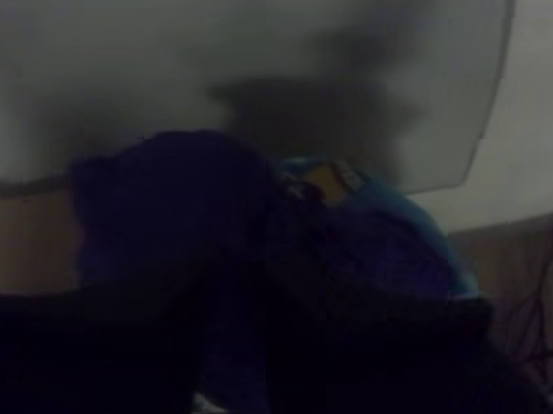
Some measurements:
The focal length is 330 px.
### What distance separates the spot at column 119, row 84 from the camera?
0.522 m.

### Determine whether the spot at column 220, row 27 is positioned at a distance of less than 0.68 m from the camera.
Yes.

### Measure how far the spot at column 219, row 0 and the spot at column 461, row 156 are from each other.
0.647 m.

